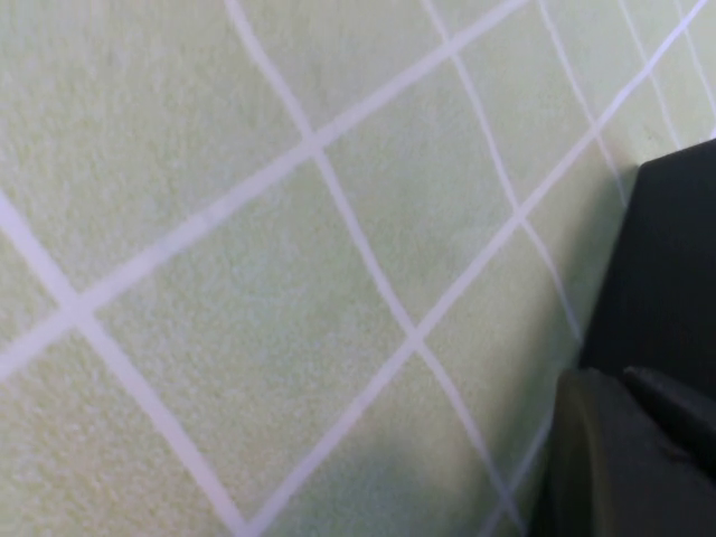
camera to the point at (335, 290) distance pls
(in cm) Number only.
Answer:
11.3
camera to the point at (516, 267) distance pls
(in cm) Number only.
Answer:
14.8
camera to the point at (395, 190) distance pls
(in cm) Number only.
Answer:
12.5
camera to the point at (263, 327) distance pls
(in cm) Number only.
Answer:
10.2
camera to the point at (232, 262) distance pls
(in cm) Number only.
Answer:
10.0
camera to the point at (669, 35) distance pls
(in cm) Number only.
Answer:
22.6
